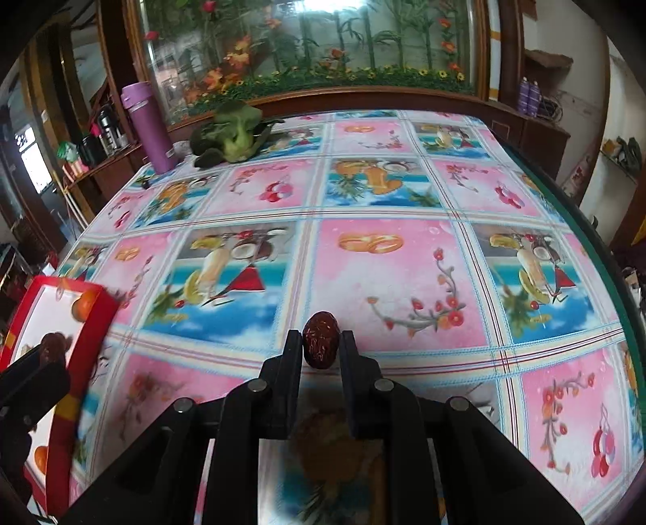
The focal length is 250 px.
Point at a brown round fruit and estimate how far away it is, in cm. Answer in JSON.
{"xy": [321, 328], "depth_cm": 12.0}
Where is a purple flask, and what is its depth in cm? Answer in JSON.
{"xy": [162, 155], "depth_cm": 40.0}
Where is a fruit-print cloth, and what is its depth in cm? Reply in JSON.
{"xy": [400, 223], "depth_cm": 21.7}
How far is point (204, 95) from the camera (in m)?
0.97
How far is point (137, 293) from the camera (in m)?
0.20
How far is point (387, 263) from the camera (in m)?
0.19
